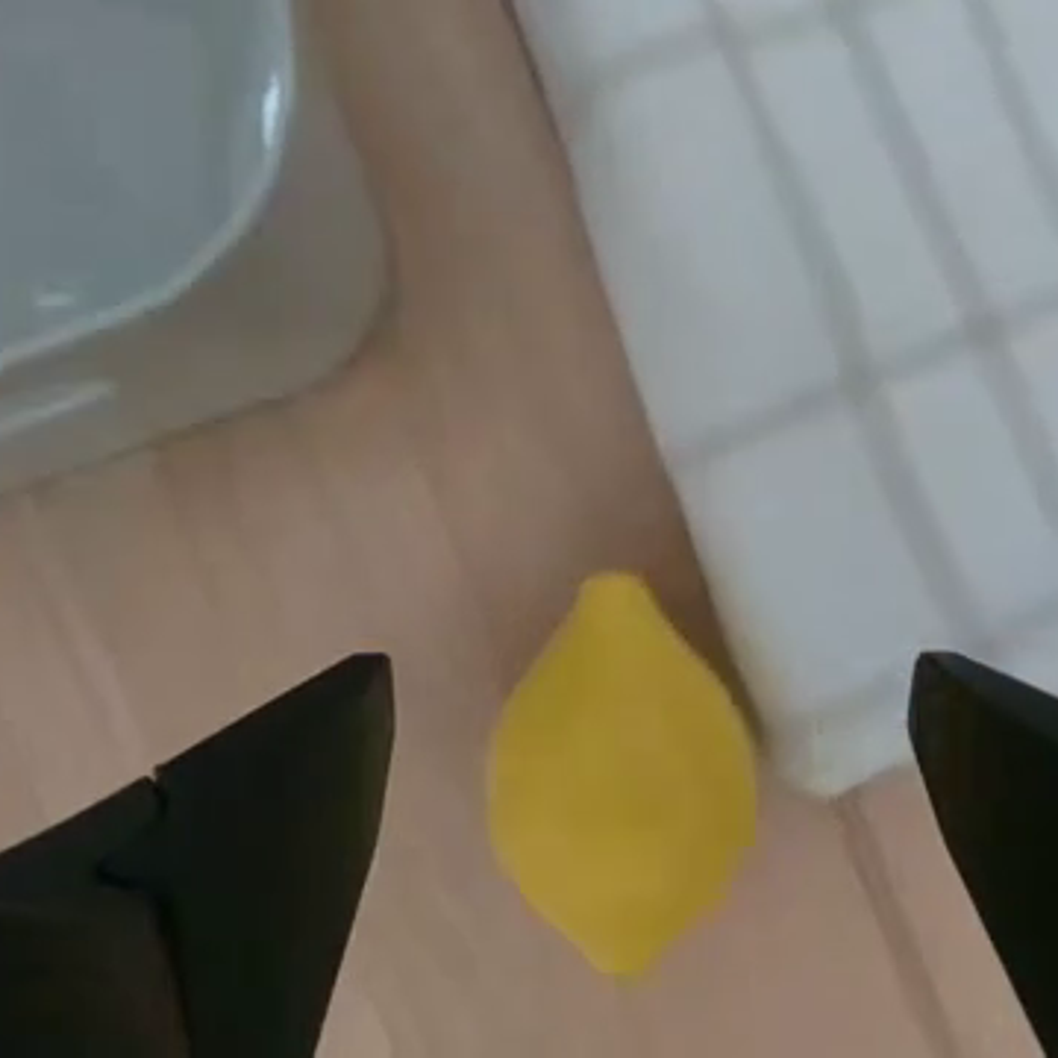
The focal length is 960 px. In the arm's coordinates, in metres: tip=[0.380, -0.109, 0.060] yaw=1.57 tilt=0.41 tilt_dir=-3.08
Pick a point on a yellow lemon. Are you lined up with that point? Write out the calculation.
Yellow lemon: at (621, 771)
Spot straight below the gripper: (648, 676)
Offset right in the picture ≈ -0.004 m
Offset up in the picture ≈ -0.014 m
Picture right, in the arm's axes = (cos(yaw), sin(yaw)) = (cos(1.57), sin(1.57)) = (0.001, 1.000)
Picture up, in the arm's axes = (-sin(yaw), cos(yaw)) = (-1.000, 0.001)
Move = offset right * picture right + offset up * picture up = -0.004 * (0.001, 1.000) + (-0.014) * (-1.000, 0.001) = (0.014, -0.004) m
New position = tip + move = (0.380, -0.109) + (0.014, -0.004) = (0.394, -0.113) m
Distance to move = sqrt(0.014^2 + (-0.004)^2) = 0.015 m
Lined up (within 0.02 m)? 0.015 < 0.02, so yes
